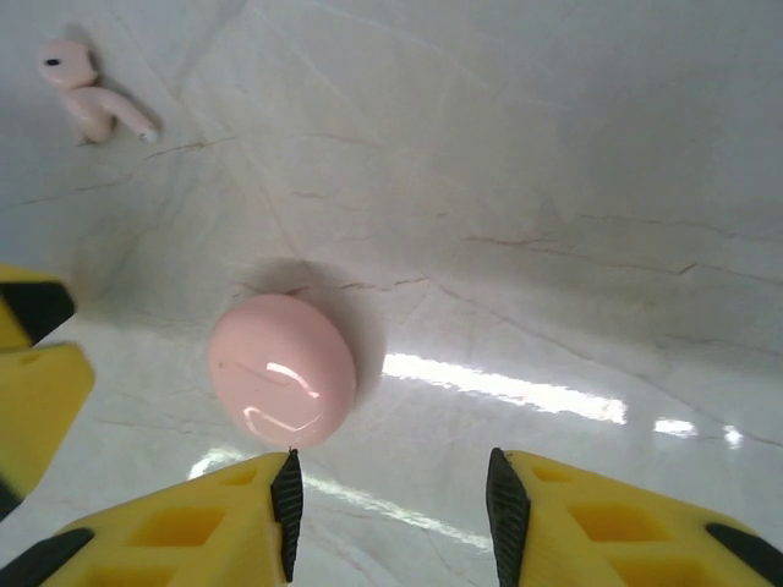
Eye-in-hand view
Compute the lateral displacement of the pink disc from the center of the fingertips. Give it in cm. 3.0 left
